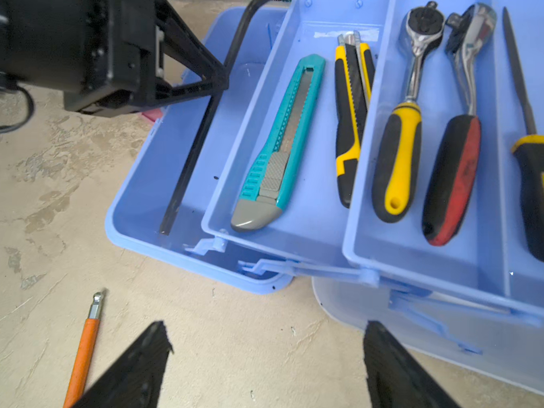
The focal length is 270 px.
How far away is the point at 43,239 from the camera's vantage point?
11.97 inches

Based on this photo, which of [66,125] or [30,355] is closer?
[30,355]

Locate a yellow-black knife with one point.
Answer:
(351,115)

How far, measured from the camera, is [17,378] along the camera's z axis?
250 mm

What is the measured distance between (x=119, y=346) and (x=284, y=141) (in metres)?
0.223

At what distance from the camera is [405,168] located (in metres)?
0.136

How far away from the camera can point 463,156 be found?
0.434 feet

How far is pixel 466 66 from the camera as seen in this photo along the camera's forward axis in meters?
0.154

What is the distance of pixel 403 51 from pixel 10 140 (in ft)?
1.671

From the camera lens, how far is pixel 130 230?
0.738 ft

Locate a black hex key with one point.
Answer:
(194,148)

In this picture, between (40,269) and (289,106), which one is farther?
(40,269)

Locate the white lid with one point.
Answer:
[510, 357]

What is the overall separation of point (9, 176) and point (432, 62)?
489 millimetres

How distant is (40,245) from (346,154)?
0.341m

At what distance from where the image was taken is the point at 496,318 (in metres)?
0.115

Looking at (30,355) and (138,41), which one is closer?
(138,41)

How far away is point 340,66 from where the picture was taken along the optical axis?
0.713 feet

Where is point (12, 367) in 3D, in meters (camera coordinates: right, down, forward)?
(-0.240, 0.141, 0.254)

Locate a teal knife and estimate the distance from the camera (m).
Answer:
[280, 144], 0.199 m

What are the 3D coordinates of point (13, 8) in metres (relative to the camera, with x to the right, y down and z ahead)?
(-0.111, -0.079, 0.108)
